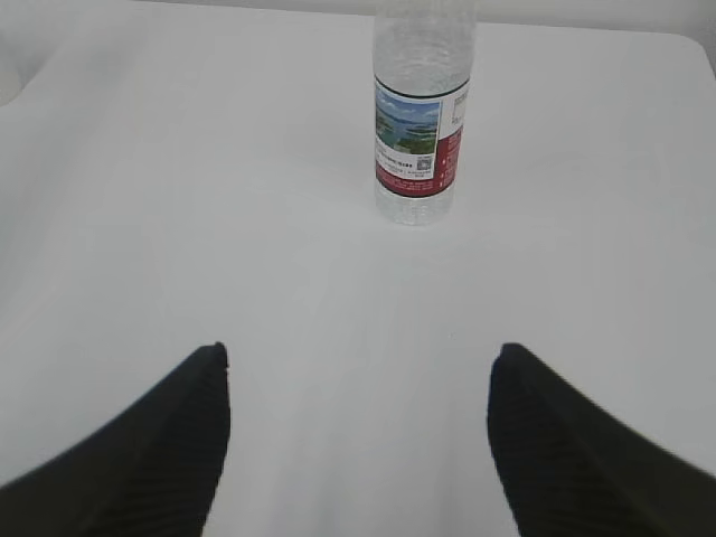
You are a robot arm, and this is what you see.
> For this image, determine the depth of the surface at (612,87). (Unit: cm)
53.6 centimeters.
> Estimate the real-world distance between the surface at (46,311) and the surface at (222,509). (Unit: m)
0.196 meters.
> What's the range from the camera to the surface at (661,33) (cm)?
61.5 centimeters.
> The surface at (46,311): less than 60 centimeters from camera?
Yep.
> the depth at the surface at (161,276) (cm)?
41.0 centimeters.
